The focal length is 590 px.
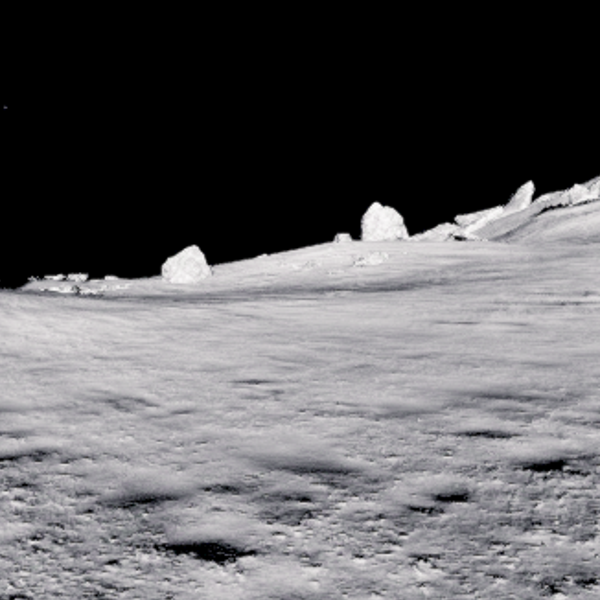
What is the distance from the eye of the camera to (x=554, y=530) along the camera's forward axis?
4.93m

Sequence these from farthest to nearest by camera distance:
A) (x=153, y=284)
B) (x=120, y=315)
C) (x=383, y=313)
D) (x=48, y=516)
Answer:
(x=153, y=284) > (x=383, y=313) > (x=120, y=315) > (x=48, y=516)

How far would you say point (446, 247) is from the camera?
42083 mm

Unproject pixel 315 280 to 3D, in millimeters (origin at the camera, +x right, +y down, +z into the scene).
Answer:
(666, -1008, 33736)

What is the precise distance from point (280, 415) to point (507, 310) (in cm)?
1249

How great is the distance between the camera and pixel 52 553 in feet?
13.9

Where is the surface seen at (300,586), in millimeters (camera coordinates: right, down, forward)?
(-16, 1941, 3998)

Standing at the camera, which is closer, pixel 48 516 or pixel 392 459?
pixel 48 516

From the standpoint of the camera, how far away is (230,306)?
69.0 feet

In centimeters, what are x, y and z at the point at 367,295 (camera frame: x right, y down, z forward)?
(251, -13, 2437)

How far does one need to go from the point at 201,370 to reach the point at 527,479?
21.0ft

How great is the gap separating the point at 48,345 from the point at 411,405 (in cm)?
852

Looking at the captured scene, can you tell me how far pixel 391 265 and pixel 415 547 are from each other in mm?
31937

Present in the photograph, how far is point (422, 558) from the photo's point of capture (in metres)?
4.45

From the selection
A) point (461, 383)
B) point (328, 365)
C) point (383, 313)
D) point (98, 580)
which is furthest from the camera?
point (383, 313)

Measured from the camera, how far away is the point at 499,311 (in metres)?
18.6

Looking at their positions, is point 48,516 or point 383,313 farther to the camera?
point 383,313

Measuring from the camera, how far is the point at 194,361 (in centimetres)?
1174

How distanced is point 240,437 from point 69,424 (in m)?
2.50

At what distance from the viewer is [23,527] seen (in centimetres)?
463

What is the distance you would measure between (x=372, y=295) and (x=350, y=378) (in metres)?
14.1

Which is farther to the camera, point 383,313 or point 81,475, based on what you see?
point 383,313

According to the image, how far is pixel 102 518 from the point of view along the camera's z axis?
4.88 meters
